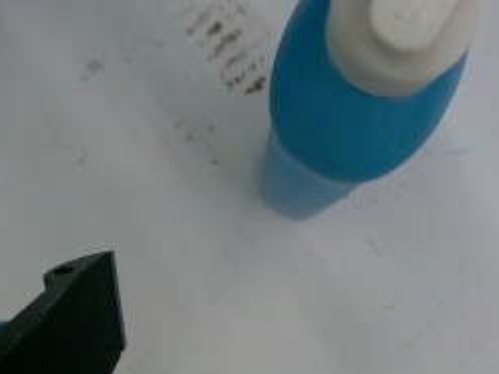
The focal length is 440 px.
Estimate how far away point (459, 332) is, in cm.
29.0
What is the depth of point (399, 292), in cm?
28.8
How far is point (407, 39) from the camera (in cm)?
8.4
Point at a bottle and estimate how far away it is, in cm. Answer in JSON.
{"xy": [369, 61], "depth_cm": 9.4}
